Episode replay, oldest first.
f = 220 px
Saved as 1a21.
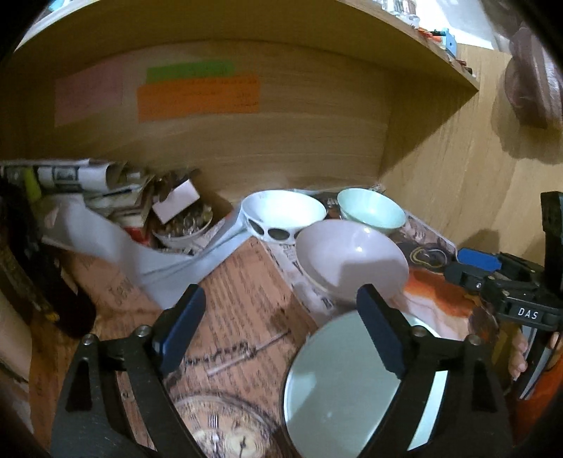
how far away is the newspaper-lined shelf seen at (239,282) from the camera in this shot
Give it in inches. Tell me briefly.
It's 11.3 inches away.
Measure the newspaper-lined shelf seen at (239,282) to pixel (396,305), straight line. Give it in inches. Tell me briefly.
The distance is about 8.8 inches.
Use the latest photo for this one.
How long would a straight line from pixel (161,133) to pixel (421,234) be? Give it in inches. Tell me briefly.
roughly 21.3 inches
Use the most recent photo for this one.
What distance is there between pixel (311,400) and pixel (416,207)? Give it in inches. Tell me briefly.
16.7 inches
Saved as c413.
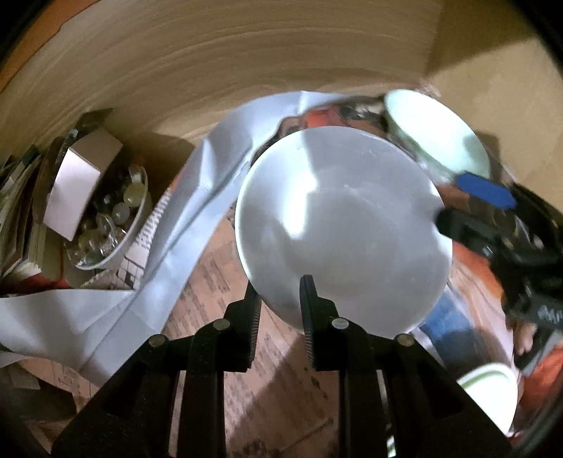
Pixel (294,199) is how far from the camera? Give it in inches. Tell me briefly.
5.7 inches, roughly.
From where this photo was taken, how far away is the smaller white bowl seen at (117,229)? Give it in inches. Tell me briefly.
The depth is 4.9 inches.
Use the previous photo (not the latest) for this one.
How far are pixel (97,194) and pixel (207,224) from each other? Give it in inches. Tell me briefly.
About 6.9 inches, straight-line.
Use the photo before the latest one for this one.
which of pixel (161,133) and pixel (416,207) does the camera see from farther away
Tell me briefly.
Pixel (416,207) is the more distant one.
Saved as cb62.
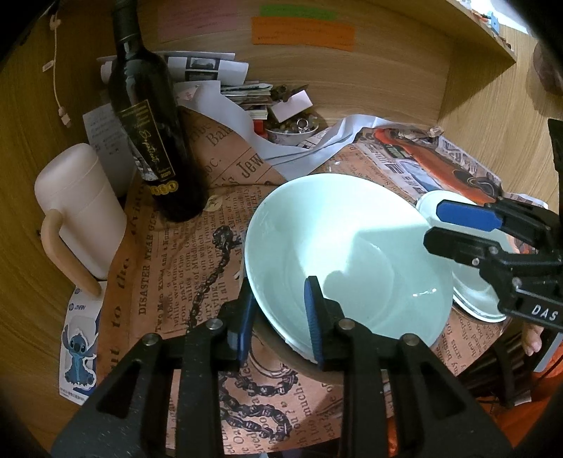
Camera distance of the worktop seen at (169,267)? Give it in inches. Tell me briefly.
It's about 8.4 inches away.
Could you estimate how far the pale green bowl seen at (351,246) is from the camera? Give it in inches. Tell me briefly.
I'd say 7.0 inches.
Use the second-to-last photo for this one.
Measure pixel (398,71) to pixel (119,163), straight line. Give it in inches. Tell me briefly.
I'd say 14.3 inches.
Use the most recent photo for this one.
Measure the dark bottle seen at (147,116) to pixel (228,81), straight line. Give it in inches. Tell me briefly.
About 5.6 inches, straight-line.
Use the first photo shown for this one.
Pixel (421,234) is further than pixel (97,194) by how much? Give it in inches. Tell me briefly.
Pixel (421,234) is 8.1 inches farther back.
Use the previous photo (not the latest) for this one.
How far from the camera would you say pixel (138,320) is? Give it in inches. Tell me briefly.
Roughly 4.9 inches from the viewpoint.
